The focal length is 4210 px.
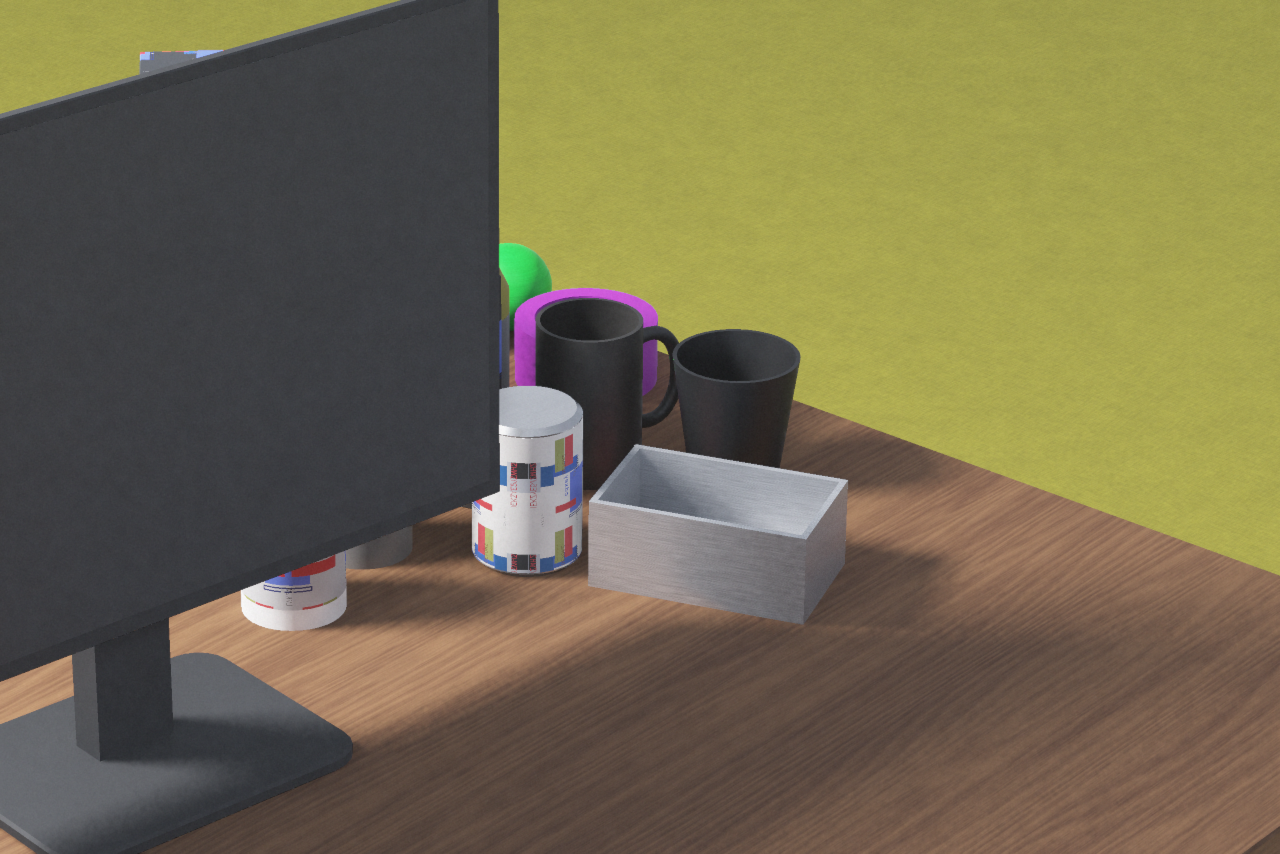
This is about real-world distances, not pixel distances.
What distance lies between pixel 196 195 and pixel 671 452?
1.644 ft

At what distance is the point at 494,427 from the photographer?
268.6cm

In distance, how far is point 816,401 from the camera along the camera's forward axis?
521.5cm

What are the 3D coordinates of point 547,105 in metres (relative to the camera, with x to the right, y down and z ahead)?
(-0.134, -0.466, 6.098)

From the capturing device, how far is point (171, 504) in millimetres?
2521

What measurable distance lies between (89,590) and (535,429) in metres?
0.380

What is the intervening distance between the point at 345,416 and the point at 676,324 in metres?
2.835

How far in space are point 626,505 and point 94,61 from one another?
3.607 meters

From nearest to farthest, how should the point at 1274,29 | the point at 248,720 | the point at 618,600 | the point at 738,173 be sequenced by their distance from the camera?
1. the point at 248,720
2. the point at 618,600
3. the point at 738,173
4. the point at 1274,29

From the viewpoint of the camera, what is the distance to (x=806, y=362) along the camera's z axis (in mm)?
5317

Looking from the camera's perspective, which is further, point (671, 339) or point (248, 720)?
point (671, 339)

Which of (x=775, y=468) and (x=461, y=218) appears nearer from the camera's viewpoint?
(x=461, y=218)

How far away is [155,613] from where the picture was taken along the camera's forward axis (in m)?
2.543

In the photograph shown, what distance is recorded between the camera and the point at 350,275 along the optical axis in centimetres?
255.6

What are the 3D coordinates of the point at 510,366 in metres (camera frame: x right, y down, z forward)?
(-0.096, -0.045, 3.108)

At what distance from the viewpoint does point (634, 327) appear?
2.929m

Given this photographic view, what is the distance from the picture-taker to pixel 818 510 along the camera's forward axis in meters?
2.817
